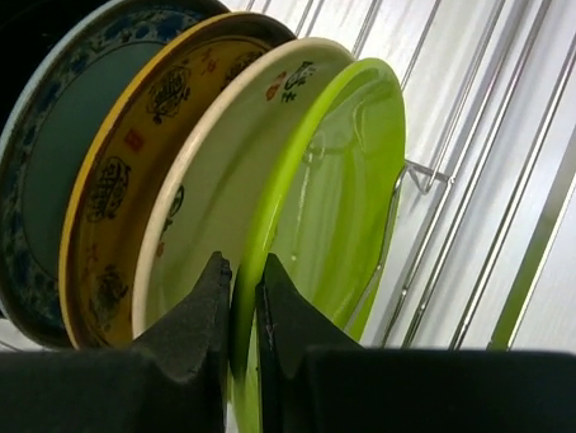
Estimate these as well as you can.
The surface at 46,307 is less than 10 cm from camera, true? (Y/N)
N
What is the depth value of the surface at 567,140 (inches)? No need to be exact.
11 in
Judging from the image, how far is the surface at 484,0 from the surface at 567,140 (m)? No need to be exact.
0.09 m
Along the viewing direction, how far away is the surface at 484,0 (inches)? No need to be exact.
11 in
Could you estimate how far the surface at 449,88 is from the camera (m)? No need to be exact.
0.27 m
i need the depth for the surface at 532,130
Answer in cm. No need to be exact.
27 cm
